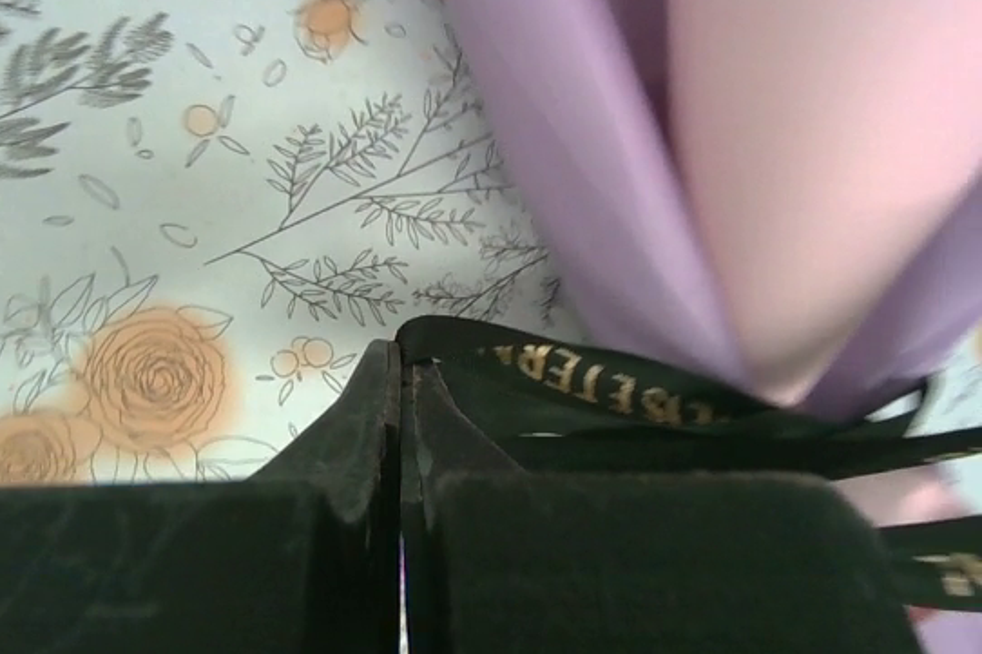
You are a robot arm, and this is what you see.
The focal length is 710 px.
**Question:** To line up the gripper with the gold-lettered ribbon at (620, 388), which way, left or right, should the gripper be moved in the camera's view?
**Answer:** right

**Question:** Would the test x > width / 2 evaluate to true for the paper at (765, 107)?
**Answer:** yes

